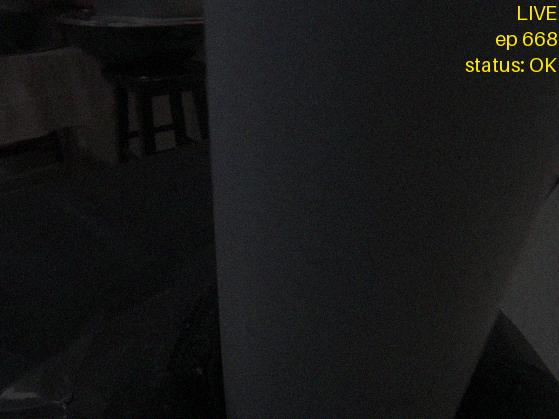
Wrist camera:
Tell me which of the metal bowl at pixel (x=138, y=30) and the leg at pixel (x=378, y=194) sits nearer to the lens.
leg
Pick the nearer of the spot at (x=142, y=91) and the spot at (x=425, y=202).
spot at (x=425, y=202)
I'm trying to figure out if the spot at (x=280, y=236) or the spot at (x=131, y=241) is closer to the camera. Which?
spot at (x=280, y=236)
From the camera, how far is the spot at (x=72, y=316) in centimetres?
20.7
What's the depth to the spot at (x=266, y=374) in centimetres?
5.5
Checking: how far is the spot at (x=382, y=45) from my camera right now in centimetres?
3.7
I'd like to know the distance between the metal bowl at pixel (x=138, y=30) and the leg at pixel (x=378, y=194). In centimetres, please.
82.9
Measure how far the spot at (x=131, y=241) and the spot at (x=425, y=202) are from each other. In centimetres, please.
24.6
